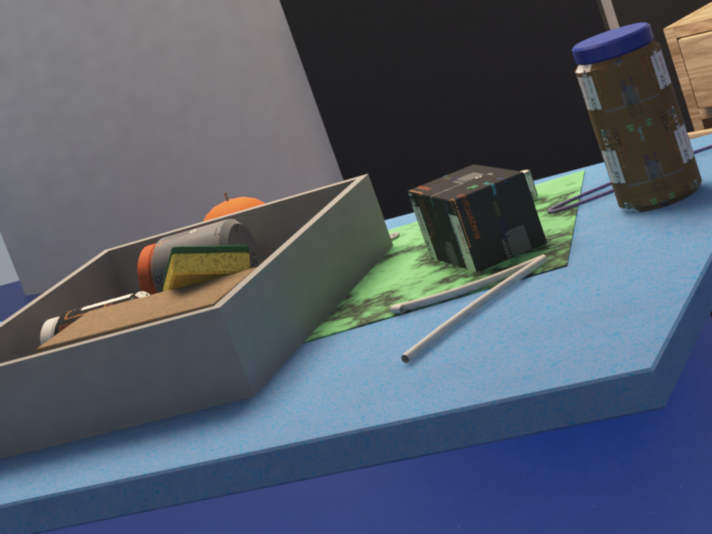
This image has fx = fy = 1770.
- How far from the camera would you say the box at (478, 216) is in feet?
- About 4.9 feet
- How far from the camera would you say the jar at (636, 118) is in feet?
- About 4.9 feet
- hey which is further back, pixel (661, 128) or pixel (180, 176)
- Pixel (180, 176)
